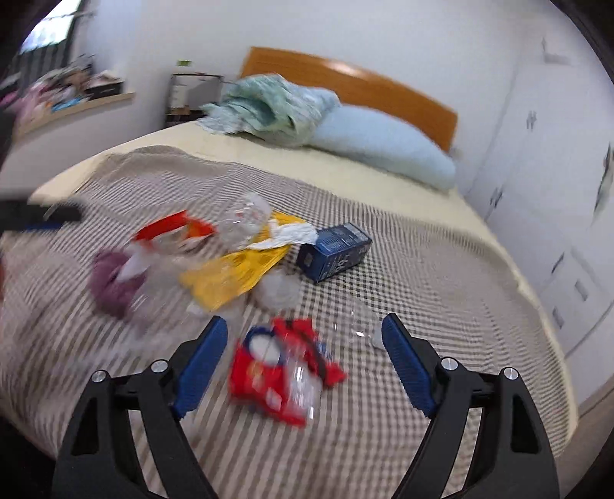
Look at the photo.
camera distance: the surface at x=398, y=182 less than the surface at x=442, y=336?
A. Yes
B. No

B. No

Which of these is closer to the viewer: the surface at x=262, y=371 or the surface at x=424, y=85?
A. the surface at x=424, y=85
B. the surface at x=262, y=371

B. the surface at x=262, y=371

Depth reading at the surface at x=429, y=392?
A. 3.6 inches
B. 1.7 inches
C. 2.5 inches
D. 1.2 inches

C. 2.5 inches

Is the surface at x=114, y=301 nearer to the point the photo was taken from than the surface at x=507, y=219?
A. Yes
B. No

A. Yes

